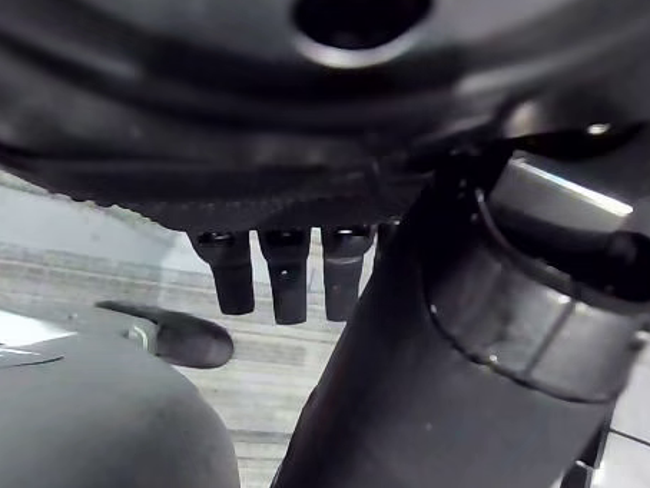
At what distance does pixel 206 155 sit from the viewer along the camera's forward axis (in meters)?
0.064

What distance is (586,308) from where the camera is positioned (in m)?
0.055

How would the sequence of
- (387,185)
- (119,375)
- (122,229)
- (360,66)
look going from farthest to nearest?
1. (122,229)
2. (119,375)
3. (387,185)
4. (360,66)

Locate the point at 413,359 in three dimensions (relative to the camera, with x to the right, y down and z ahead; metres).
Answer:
(0.014, 0.018, 0.065)

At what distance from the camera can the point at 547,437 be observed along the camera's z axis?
0.207 ft

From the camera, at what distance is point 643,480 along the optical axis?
64.3 centimetres

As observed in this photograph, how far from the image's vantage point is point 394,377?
6.7 cm

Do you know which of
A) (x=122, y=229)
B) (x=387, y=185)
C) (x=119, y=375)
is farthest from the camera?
(x=122, y=229)

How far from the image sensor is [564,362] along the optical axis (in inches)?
2.31

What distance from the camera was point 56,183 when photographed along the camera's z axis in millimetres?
69

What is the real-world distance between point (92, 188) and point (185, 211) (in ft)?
0.083

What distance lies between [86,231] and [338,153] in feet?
2.025

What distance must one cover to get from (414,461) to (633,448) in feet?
2.764

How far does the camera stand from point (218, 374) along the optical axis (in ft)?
2.116

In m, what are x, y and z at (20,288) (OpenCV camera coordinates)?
(-0.398, 0.060, 0.580)

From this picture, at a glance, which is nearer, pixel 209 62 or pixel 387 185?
pixel 209 62

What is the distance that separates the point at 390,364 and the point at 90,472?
8.2cm

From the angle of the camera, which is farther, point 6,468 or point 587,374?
point 6,468

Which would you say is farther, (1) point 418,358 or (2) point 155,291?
(2) point 155,291

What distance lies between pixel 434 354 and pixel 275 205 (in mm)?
51

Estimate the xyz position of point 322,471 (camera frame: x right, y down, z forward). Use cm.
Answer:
(0.0, 4.5, 8.2)

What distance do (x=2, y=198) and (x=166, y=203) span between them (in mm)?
623

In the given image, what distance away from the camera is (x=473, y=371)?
6.1cm
